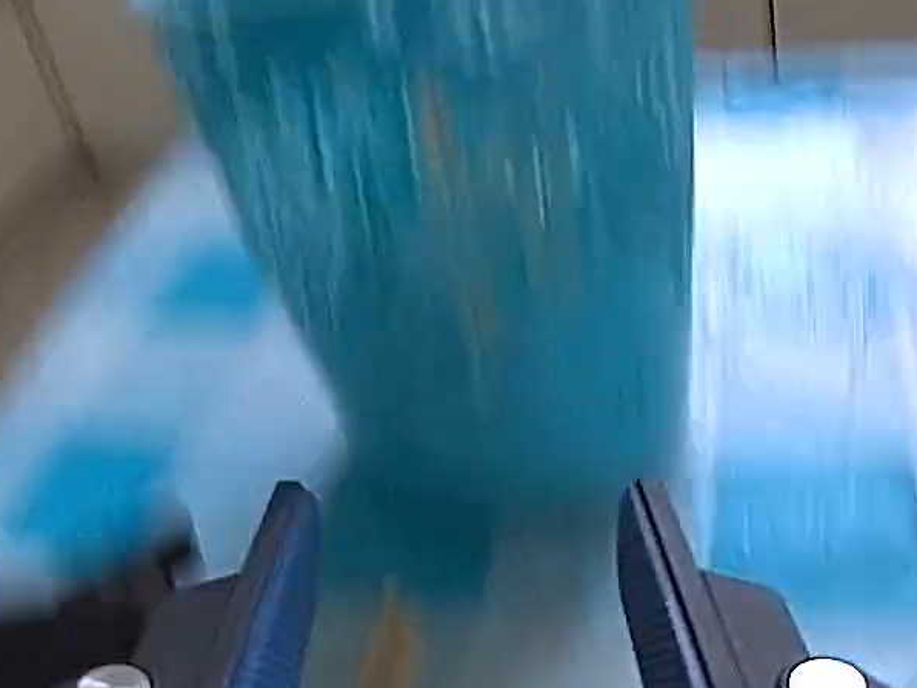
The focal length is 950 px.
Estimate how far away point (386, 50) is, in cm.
15.5
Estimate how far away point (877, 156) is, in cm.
35.7
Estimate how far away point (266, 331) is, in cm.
34.4
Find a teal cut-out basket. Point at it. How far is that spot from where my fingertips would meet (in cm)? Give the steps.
Where the fingertips would meet: at (479, 538), depth ≈ 12.9 cm
Teal cut-out basket: at (440, 119), depth ≈ 16.4 cm
Ahead = object depth - fingertip depth = 16.4 - 12.9 = 3.5 cm
Right of the fingertips ≈ -0.6 cm
Down from the fingertips ≈ -6.4 cm
Straight-line distance = √(ahead² + right² + down²) = √(3.5² + (-0.6)² + (-6.4)²) = 7.3 cm
